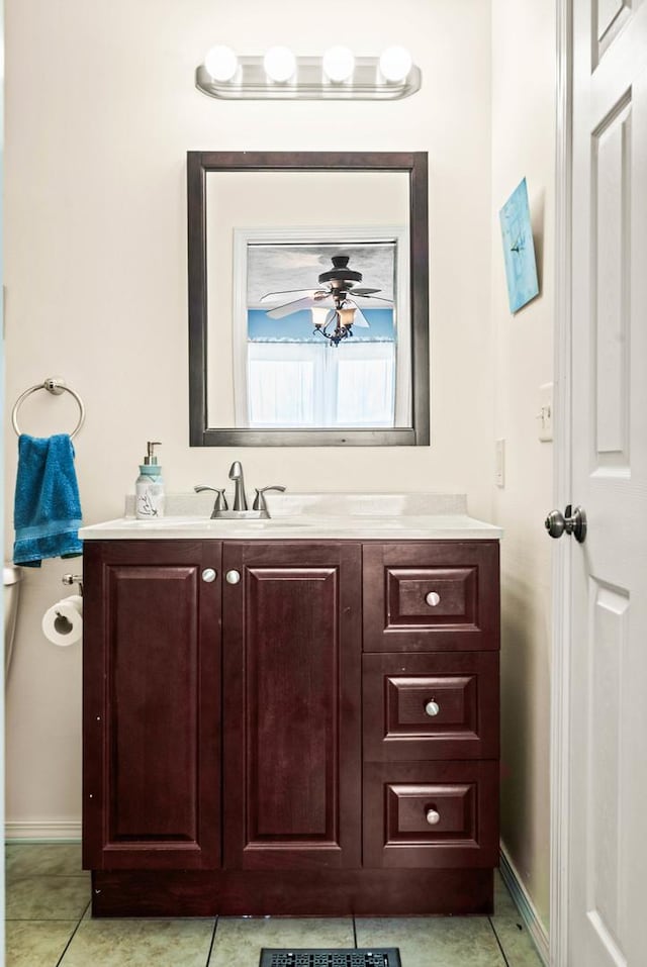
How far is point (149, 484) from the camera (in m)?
2.14
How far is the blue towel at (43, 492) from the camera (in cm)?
208.8
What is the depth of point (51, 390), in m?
2.24
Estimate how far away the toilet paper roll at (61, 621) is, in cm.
198.3
